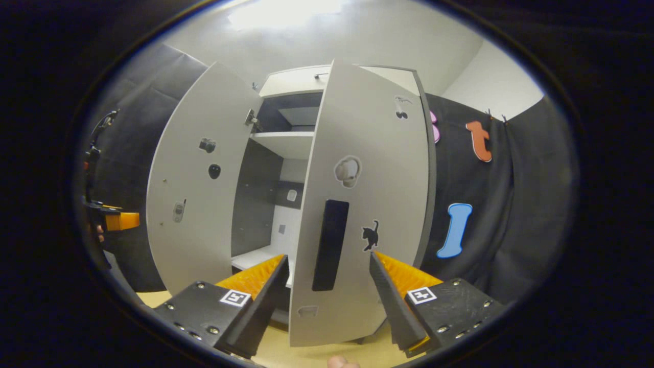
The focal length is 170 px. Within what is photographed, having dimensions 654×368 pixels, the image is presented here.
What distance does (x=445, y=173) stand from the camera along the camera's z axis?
0.616 meters

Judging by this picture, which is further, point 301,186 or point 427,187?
point 301,186

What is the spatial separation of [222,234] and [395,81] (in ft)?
2.278

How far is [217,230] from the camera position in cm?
32.8

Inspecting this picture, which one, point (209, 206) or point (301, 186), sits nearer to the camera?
point (209, 206)

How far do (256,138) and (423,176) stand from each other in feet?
1.539

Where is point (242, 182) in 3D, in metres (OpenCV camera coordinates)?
(-0.251, -0.016, 0.438)

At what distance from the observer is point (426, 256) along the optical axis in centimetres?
61.7

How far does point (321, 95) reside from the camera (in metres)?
0.418

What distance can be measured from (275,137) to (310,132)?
106mm

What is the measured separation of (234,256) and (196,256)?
0.178 meters

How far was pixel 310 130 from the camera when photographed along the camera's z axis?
682mm

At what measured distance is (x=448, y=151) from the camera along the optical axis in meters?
0.616

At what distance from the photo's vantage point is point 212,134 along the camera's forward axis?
0.905 feet

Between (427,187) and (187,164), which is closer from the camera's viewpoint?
(187,164)

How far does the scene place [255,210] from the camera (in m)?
0.524

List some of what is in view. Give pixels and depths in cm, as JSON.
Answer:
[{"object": "cabinet", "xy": [291, 85], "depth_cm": 41.6}]

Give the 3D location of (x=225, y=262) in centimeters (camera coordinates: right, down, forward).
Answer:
(-28.3, 23.7, 34.6)
